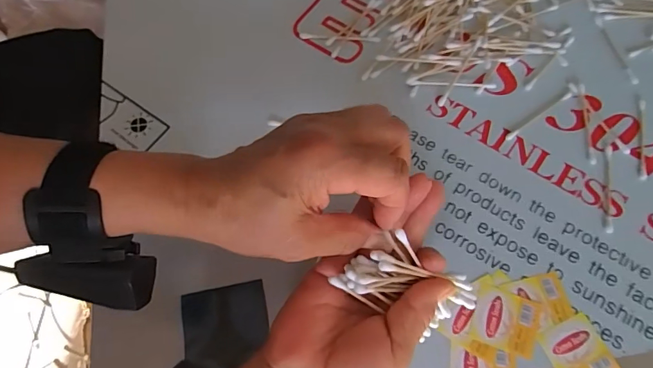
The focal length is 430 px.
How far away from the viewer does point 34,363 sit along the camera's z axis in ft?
2.350

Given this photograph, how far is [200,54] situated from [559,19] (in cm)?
32.9

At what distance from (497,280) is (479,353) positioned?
5.2cm

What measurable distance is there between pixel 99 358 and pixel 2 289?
0.525m

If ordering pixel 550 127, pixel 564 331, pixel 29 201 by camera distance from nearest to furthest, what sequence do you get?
pixel 29 201
pixel 564 331
pixel 550 127

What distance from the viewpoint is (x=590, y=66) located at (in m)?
0.374

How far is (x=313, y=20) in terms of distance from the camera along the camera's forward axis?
1.329ft

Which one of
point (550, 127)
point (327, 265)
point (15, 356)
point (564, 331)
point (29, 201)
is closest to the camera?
point (29, 201)

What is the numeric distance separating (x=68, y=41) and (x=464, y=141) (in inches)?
14.59

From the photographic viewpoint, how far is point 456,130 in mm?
360

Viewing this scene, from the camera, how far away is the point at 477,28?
0.387 metres

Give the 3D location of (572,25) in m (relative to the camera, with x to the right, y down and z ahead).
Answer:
(0.221, -0.143, 0.391)

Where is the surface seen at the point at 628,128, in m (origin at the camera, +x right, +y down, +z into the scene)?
(0.245, -0.045, 0.351)

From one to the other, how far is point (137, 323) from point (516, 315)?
332 millimetres

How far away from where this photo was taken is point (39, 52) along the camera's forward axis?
397 mm

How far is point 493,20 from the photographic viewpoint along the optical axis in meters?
0.384

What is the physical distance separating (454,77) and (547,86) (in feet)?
0.254

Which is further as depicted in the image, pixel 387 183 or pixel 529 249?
pixel 529 249

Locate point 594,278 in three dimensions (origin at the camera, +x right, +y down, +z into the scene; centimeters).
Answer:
(19.2, 6.8, 31.1)

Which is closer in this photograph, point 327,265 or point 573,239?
point 327,265

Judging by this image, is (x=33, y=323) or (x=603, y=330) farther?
(x=33, y=323)

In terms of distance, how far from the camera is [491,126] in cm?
35.9

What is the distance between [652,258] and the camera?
31.5 centimetres
